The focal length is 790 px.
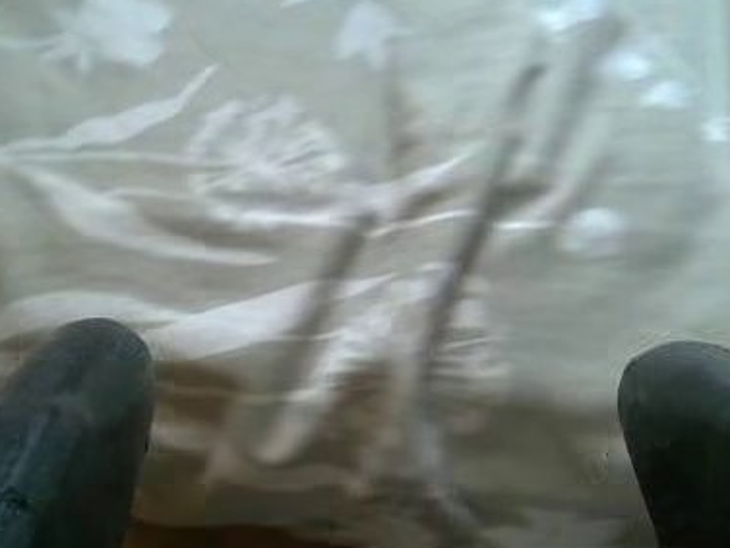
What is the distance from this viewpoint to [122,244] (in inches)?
11.44

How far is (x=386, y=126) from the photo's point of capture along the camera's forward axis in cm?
30.2

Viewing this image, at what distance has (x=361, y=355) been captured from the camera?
0.28 m

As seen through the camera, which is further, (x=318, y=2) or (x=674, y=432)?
(x=318, y=2)

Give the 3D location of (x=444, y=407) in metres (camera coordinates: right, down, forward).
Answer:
(0.028, 0.049, 0.283)

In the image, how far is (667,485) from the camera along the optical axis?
91 millimetres

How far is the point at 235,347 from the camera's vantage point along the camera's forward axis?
28.4 cm

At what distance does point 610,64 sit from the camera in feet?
1.02

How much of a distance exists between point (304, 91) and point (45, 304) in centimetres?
12.8

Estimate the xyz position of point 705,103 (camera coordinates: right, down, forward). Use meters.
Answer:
(0.130, -0.065, 0.307)

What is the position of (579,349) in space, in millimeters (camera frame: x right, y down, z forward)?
(76, 27, 281)

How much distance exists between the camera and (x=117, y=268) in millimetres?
289

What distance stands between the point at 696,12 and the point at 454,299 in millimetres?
154

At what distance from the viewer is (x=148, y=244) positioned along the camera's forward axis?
29.0cm

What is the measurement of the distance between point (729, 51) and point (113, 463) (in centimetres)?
30.8

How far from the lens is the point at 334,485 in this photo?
0.29 meters

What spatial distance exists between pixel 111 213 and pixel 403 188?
0.11 meters

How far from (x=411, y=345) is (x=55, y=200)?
0.478ft

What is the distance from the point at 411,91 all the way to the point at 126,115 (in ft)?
0.36

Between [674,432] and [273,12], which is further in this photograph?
[273,12]

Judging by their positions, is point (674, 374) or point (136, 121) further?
point (136, 121)
